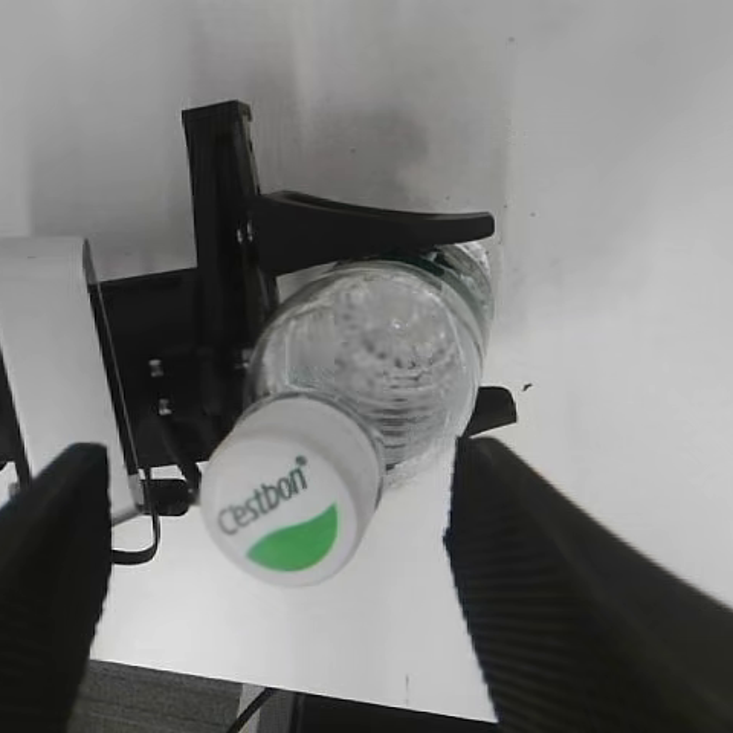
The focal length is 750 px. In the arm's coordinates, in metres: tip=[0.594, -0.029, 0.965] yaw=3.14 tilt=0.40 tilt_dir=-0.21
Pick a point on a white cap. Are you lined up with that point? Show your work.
White cap: at (290, 487)
Going straight down, the gripper lands at: (306, 461)
Offset right in the image ≈ -0.003 m
Offset up in the image ≈ -0.005 m
Image right, in the arm's axes = (cos(yaw), sin(yaw)) = (cos(3.14), sin(3.14)) = (-1.000, 0.002)
Image up, in the arm's axes = (-sin(yaw), cos(yaw)) = (-0.002, -1.000)
Move = offset right × image right + offset up × image up = -0.003 × (-1.000, 0.002) + (-0.005) × (-0.002, -1.000) = (0.003, 0.005) m
Target = tip + move = (0.594, -0.029) + (0.003, 0.005) = (0.597, -0.024) m
Distance to move = √(0.003² + 0.005²) = 0.006 m
Lined up (within 0.02 m)? 0.006 < 0.02, so yes
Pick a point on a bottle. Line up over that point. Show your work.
Bottle: at (365, 370)
Going straight down, the gripper lands at: (306, 461)
Offset right in the image ≈ -0.005 m, after correcting for the viewing angle (in raw pixels, the point is right of the landing spot)
Offset up in the image ≈ -0.004 m
Image right, in the arm's axes = (cos(yaw), sin(yaw)) = (cos(3.14), sin(3.14)) = (-1.000, 0.002)
Image up, in the arm's axes = (-sin(yaw), cos(yaw)) = (-0.002, -1.000)
Move = offset right × image right + offset up × image up = -0.005 × (-1.000, 0.002) + (-0.004) × (-0.002, -1.000) = (0.005, 0.004) m
Target = tip + move = (0.594, -0.029) + (0.005, 0.004) = (0.599, -0.025) m
Distance to move = √(0.005² + 0.004²) = 0.006 m
Lined up to begin with (within 0.02 m)? 0.006 < 0.02, so yes
